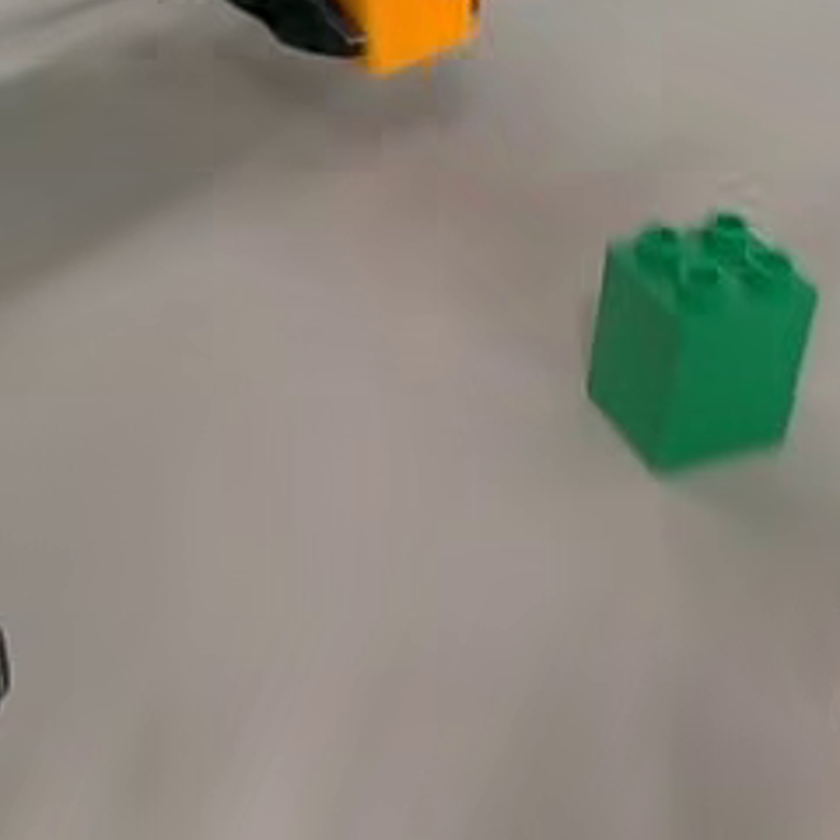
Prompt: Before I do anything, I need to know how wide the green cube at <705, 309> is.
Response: roughly 4cm

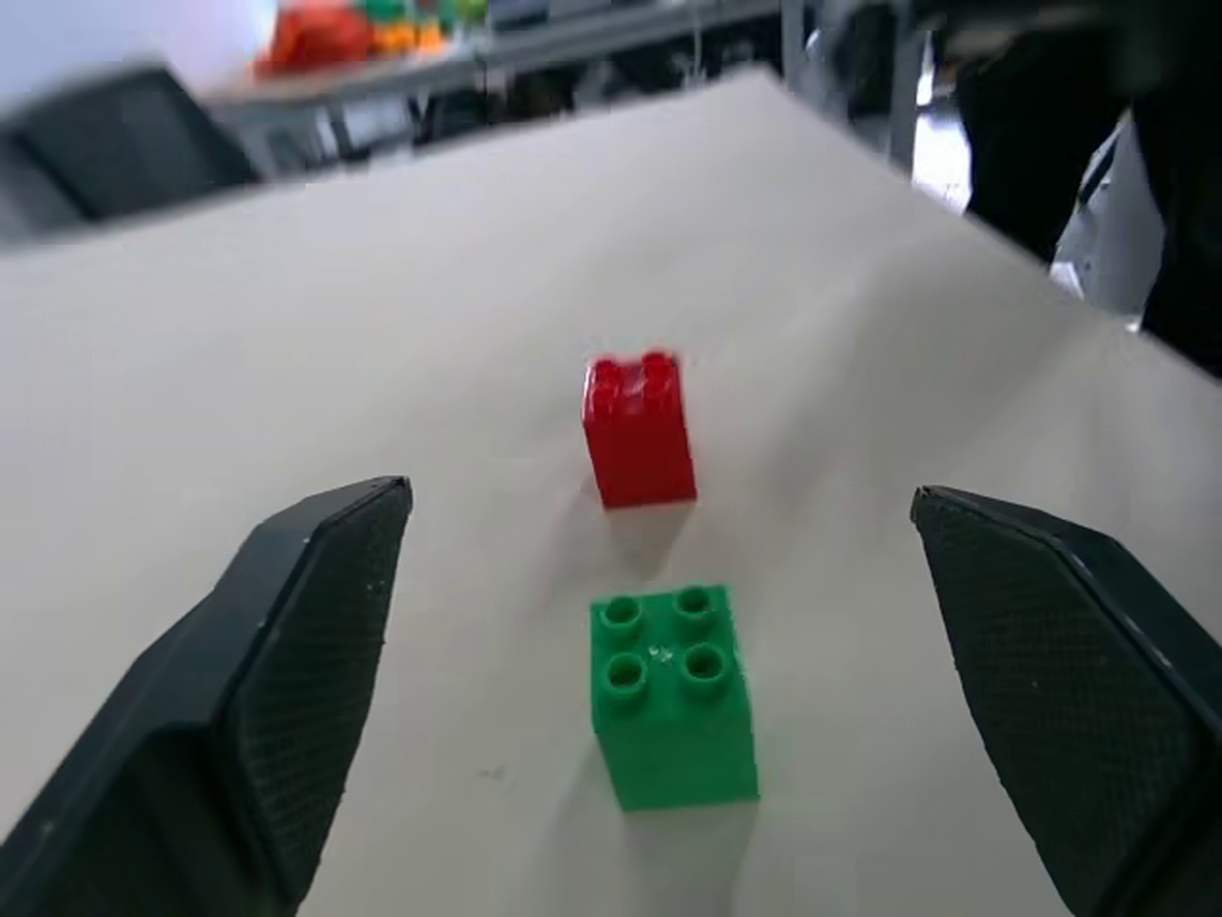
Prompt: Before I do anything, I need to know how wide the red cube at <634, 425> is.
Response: roughly 3cm

